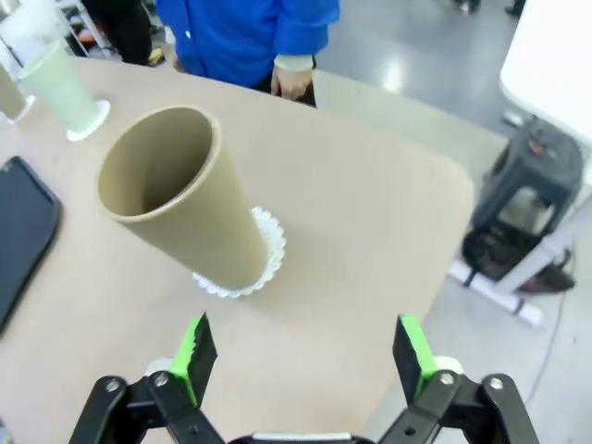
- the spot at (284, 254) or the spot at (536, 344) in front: The spot at (284, 254).
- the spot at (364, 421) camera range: 23.3 cm.
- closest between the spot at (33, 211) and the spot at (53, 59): The spot at (53, 59).
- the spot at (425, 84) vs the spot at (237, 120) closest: The spot at (237, 120).
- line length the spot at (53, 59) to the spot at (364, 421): 59.1 cm.
